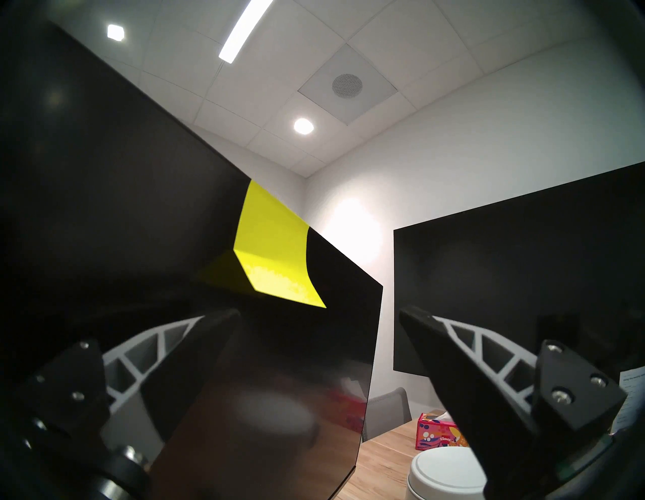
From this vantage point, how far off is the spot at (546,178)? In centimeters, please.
115.1 cm
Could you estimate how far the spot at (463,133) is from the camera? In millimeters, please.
1635 mm
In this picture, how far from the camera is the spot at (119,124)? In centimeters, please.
7.7 cm
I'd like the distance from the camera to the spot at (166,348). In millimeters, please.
69 mm
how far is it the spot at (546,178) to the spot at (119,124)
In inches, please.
68.6 in
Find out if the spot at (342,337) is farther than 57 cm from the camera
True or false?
false
